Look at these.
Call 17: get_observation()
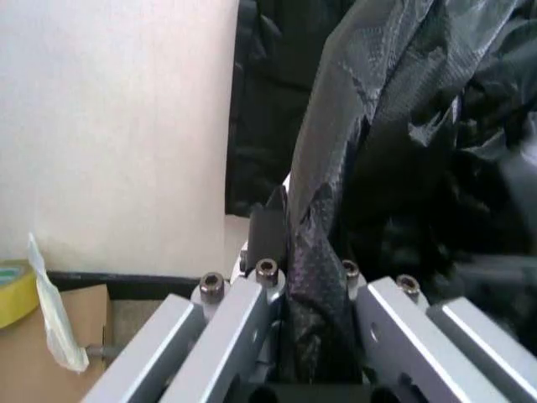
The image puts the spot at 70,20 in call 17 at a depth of 34 cm.
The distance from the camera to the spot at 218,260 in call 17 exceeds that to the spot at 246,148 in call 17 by 13 cm.
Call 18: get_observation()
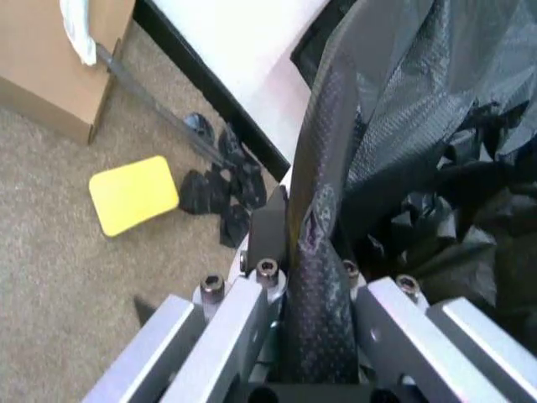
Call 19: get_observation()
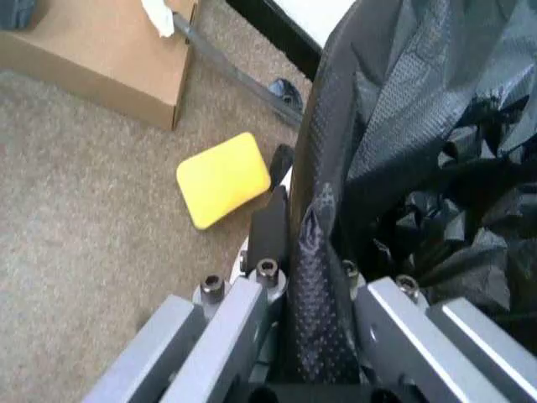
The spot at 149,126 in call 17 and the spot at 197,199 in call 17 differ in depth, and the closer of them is the spot at 149,126 in call 17.
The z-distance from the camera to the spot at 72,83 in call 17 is 37 cm.
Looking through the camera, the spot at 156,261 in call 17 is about 52 cm away.
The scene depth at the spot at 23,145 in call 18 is 34 cm.
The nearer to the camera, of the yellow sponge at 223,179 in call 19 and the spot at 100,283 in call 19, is the spot at 100,283 in call 19.
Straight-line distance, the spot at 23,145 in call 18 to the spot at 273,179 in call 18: 42 cm.
